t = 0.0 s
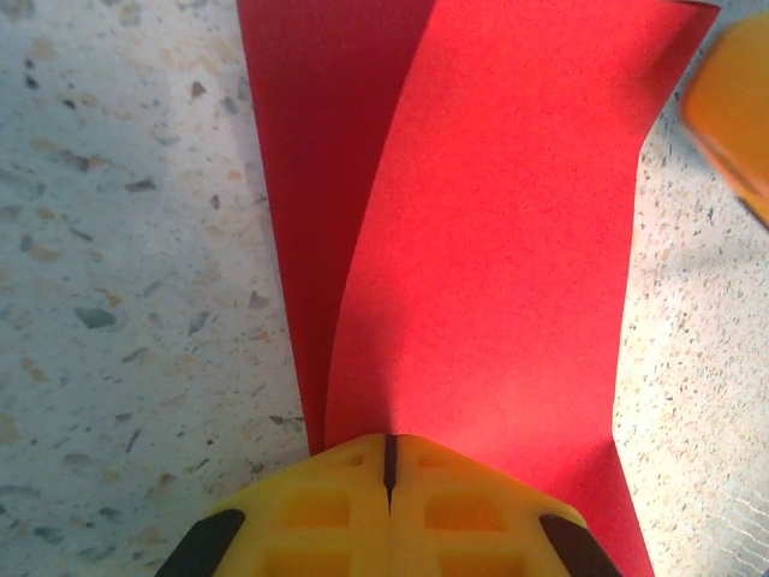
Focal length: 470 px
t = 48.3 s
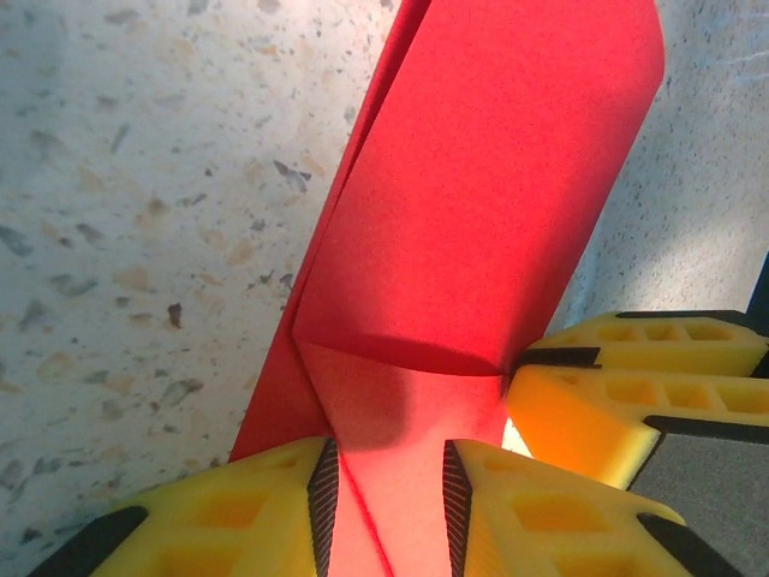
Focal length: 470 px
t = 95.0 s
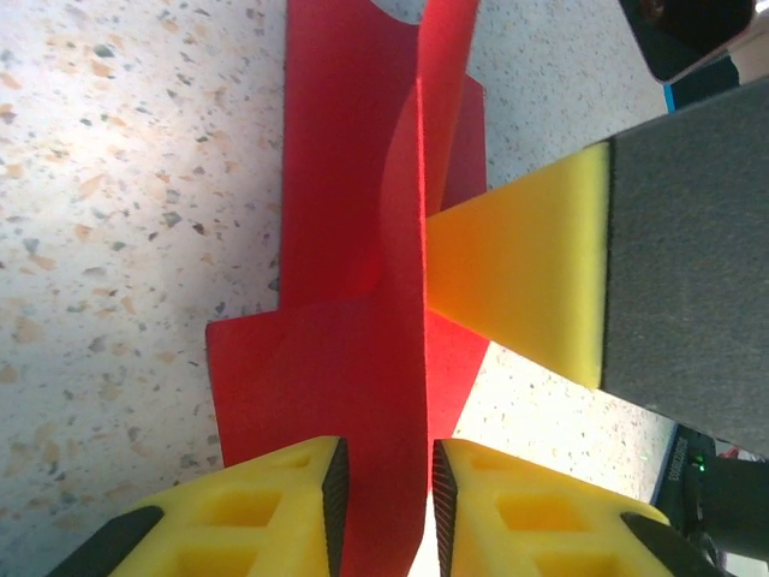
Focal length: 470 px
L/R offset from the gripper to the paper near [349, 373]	Left 0.9 cm.
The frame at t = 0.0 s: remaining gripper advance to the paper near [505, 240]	2.5 cm.
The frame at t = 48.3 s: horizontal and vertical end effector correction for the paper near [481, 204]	Right 2.0 cm; up 4.2 cm.
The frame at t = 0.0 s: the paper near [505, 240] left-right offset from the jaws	Right 2.4 cm.
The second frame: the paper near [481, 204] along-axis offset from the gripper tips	3.4 cm.
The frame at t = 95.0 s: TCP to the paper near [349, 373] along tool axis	0.9 cm.
